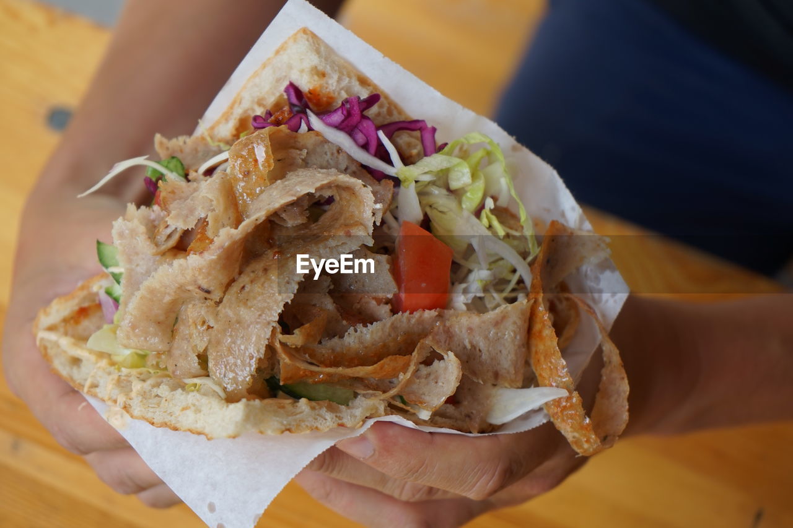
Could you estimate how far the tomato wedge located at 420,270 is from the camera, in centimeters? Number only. 31.2
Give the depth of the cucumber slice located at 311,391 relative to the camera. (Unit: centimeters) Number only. 30.7
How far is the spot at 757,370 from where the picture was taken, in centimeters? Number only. 44.9
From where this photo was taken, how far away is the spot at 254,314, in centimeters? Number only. 28.9
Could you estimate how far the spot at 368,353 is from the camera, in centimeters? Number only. 29.8
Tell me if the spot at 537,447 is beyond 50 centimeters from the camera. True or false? false
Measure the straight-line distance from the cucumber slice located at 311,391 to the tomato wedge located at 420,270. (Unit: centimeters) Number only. 5.8
